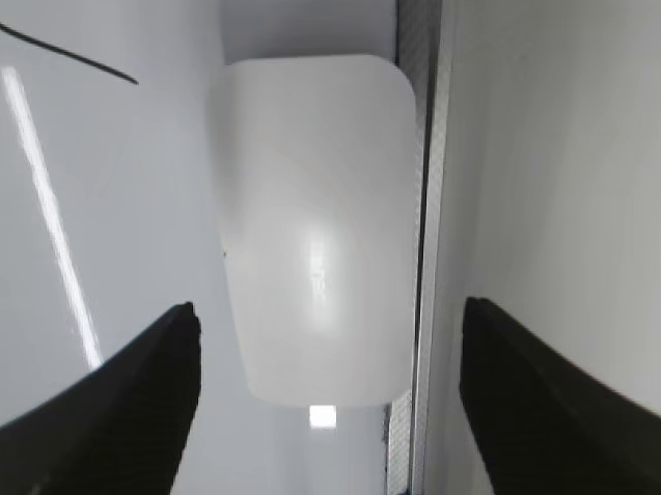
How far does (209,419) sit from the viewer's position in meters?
0.249

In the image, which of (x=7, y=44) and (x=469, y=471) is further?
(x=469, y=471)

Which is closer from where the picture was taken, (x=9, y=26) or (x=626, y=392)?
(x=9, y=26)

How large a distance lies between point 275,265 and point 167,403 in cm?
8.2

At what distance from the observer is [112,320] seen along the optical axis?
226mm

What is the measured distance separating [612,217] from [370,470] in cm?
16.1

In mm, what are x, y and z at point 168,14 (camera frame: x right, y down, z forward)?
(-53, -77, 167)

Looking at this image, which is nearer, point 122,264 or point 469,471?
point 122,264

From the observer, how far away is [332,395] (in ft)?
0.652

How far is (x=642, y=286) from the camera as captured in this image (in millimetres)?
211

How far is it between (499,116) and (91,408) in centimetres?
15.9

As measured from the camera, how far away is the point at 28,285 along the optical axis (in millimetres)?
220

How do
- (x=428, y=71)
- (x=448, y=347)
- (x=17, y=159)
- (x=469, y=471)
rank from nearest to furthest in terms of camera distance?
(x=428, y=71) → (x=17, y=159) → (x=448, y=347) → (x=469, y=471)

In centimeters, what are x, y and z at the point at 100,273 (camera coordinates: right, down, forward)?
(-9.6, 1.1, 21.5)

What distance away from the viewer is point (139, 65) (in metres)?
0.175

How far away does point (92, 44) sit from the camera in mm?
173

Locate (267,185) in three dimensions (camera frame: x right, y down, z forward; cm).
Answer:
(-2.1, -2.1, 16.7)

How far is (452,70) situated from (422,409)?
15.0 centimetres

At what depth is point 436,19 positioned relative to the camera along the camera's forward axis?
0.163 m

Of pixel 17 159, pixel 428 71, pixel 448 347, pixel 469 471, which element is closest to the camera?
pixel 428 71

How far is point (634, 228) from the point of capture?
7.87 inches

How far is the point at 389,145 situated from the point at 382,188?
14 mm

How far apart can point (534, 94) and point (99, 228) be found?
0.568ft
